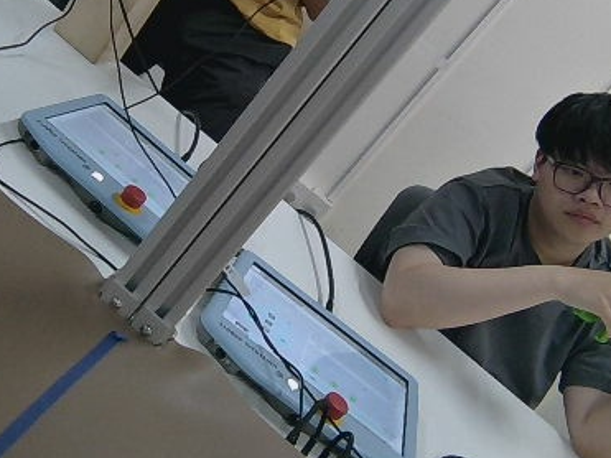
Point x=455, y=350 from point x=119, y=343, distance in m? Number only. 0.840
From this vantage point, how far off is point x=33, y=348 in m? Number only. 0.528
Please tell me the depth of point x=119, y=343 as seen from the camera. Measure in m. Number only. 0.590
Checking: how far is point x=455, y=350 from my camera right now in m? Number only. 1.321
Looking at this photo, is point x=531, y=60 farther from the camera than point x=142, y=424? Yes
